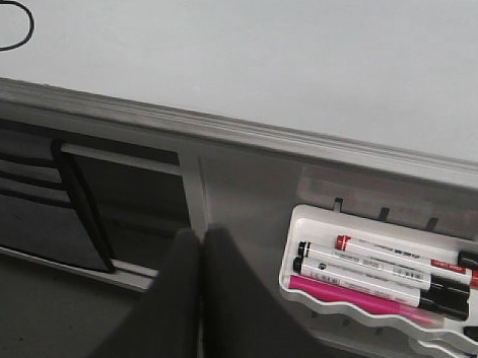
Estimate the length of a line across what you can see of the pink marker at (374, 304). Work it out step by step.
True size: about 12.8 cm
Opposite edges: (290, 282), (442, 323)
Size in the image = sqrt((442 - 290)^2 + (323 - 282)^2) = 157 px
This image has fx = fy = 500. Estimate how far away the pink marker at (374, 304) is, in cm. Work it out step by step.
Depth = focal length * true size / size in the image = 500 * 12.8 / 157 = 40.8 cm
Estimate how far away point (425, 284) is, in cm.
42.9
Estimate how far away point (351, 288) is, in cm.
43.5
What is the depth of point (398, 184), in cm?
34.9
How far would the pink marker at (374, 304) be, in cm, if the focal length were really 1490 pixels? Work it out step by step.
Depth = focal length * true size / size in the image = 1490 * 12.8 / 157 = 121.5 cm
